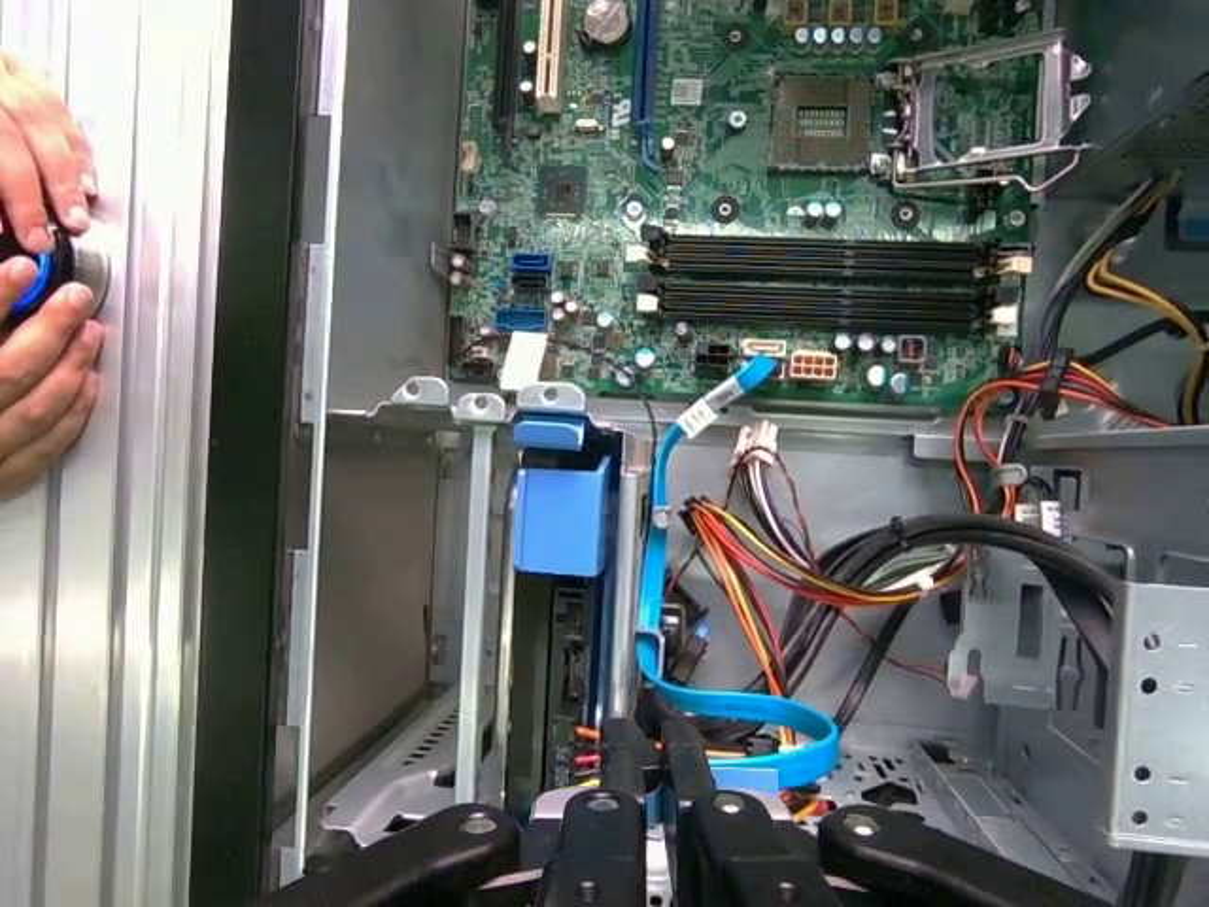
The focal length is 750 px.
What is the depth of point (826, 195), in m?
0.32
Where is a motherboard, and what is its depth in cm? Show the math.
Position in the image: (694, 193)
Endpoints: (457, 192), (1031, 205)
Span in the image = sqrt((1031 - 457)^2 + (205 - 192)^2) = 574 px
True span: about 24.8 cm
Distance = focal length * true span / span in the image = 750 * 24.8 / 574 = 32.4 cm
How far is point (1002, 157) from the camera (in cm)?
29.3
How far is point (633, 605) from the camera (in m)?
0.20
